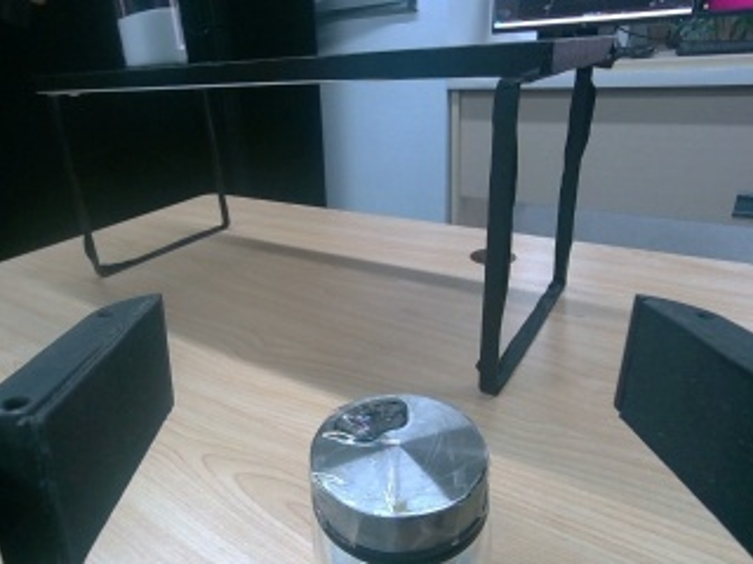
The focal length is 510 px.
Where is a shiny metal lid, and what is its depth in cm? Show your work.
Position in the image: (398, 450)
Edge pixels: (311, 478), (485, 478)
Size in the image = 485 − 311 = 174 px
Actual size ≈ 5.7 cm
Depth = focal length × actual size ÷ size in the image = 510 × 5.7 ÷ 174 = 16.7 cm
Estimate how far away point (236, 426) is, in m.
0.394
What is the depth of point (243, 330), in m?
0.541
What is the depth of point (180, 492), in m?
0.332
